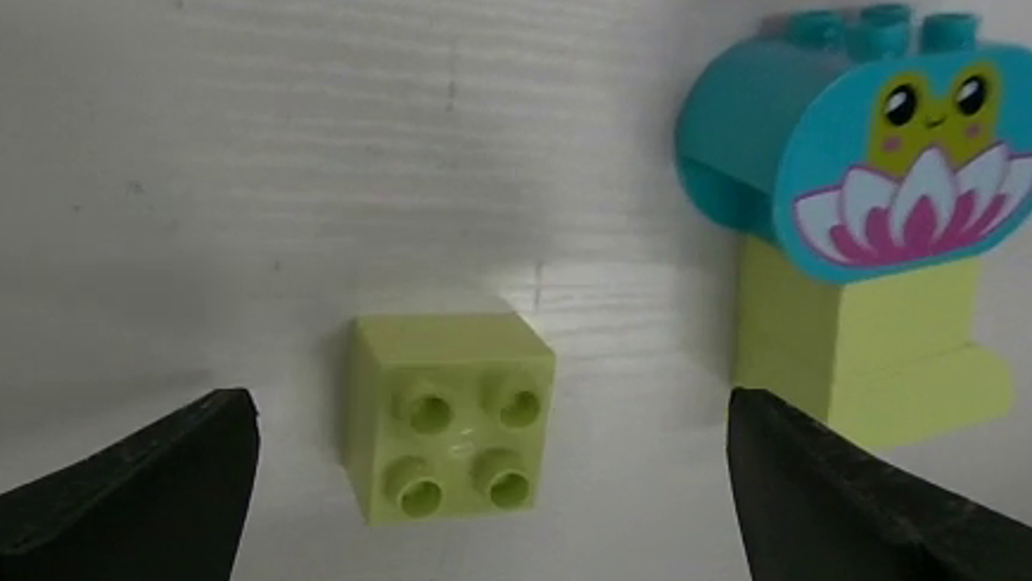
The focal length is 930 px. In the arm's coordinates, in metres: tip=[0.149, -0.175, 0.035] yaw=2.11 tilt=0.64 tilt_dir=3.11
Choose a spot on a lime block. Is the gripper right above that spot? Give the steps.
Lime block: pixel (860, 352)
Where the gripper would land: (471, 391)
Offset right in the image ≈ 0.071 m
Offset up in the image ≈ 0.000 m
Image right, in the arm's axes = (cos(yaw), sin(yaw)) = (cos(2.11), sin(2.11)) = (-0.513, 0.858)
Image up, in the arm's axes = (-sin(yaw), cos(yaw)) = (-0.858, -0.513)
Move = offset right · image right + offset up · image up = 0.071 · (-0.513, 0.858) + 0.000 · (-0.858, -0.513) = (-0.036, 0.061) m
Goal = tip + move = (0.149, -0.175) + (-0.036, 0.061) = (0.113, -0.114) m
Length of the move = √((-0.036)² + 0.061²) = 0.071 m
Lined up (within 0.02 m)? 0.071 ≥ 0.02, so no
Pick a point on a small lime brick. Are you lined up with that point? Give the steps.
Small lime brick: pixel (449, 413)
Where the gripper would land: (471, 391)
Offset right in the image ≈ -0.004 m
Offset up in the image ≈ -0.002 m
Image right, in the arm's axes = (cos(yaw), sin(yaw)) = (cos(2.11), sin(2.11)) = (-0.513, 0.858)
Image up, in the arm's axes = (-sin(yaw), cos(yaw)) = (-0.858, -0.513)
Move = offset right · image right + offset up · image up = -0.004 · (-0.513, 0.858) + (-0.002) · (-0.858, -0.513) = (0.004, -0.002) m
Goal = tip + move = (0.149, -0.175) + (0.004, -0.002) = (0.153, -0.177) m
Length of the move = √(0.004² + (-0.002)²) = 0.004 m
Lined up (within 0.02 m)? 0.004 < 0.02, so yes
